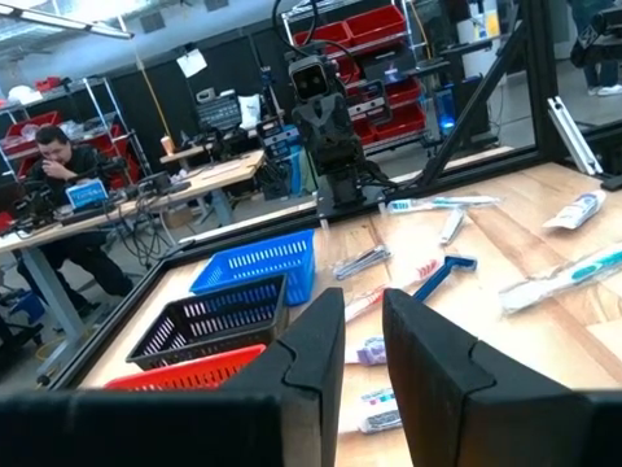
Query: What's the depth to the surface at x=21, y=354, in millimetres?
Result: The surface at x=21, y=354 sits about 2863 mm away.
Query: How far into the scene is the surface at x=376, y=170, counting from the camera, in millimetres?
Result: 794 mm from the camera.
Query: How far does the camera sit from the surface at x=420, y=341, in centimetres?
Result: 7.4 cm from the camera.
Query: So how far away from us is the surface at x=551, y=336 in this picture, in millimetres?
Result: Roughly 336 mm from the viewpoint.
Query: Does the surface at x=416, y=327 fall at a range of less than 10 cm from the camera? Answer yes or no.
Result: Yes.
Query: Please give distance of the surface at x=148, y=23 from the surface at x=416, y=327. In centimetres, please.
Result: Just about 493.5 cm.
